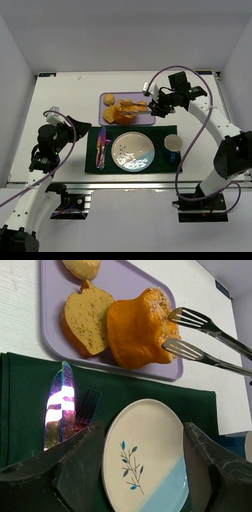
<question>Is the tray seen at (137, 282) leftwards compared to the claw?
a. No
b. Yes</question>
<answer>b. Yes</answer>
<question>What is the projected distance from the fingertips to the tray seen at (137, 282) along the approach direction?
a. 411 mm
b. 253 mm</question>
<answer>a. 411 mm</answer>
